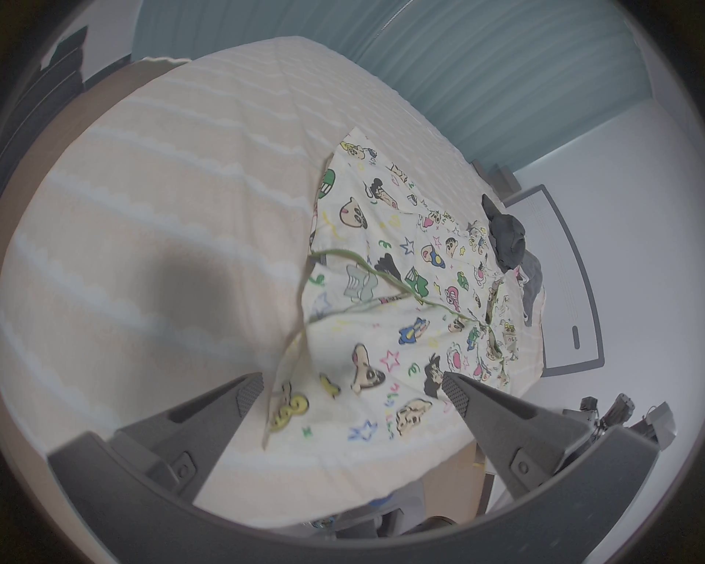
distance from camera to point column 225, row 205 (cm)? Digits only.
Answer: 14.8
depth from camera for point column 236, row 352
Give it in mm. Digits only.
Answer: 121
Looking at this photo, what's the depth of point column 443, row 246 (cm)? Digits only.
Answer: 34.7
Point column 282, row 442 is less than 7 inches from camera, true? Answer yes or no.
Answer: yes
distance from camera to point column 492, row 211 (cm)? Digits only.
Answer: 75.8
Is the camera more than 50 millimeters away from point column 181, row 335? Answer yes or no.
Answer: yes
